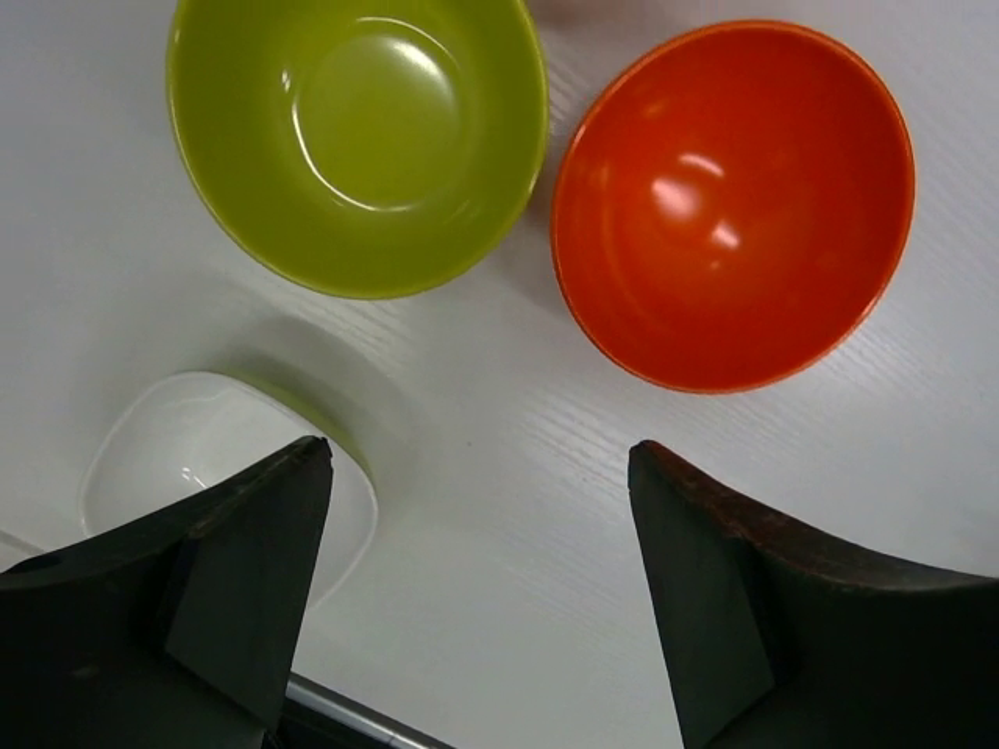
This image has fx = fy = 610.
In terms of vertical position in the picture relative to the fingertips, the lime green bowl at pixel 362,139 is further up.
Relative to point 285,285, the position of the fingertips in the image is lower.
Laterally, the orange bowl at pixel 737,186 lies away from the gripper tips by 9 centimeters to the right.
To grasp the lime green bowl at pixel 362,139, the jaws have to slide left.
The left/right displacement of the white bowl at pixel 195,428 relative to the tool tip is 13 centimeters to the left.
